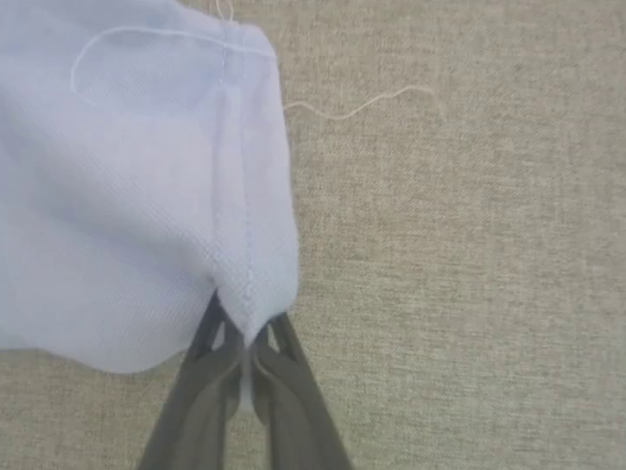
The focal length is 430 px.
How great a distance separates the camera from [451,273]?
14.4 cm

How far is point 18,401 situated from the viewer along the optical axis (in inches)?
4.57

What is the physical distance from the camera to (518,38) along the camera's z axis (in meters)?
0.16

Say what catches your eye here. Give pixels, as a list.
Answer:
- loose thread (357, 104)

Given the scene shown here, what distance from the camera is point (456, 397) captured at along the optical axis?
5.45 inches

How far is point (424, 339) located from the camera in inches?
5.49

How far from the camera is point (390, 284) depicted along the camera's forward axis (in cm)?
14.1

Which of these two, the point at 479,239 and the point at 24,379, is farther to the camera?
the point at 479,239

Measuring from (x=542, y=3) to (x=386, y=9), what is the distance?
0.06 m

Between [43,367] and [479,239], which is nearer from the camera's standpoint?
[43,367]

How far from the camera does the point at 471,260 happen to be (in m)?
0.15

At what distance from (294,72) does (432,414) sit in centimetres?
11.9

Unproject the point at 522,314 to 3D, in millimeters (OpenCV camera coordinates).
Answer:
(65, 25, 147)

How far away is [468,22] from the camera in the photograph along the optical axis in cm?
16.3

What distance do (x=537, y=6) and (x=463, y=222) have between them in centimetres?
8.5

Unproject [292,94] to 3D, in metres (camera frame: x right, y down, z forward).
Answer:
(-0.007, -0.048, 0.148)
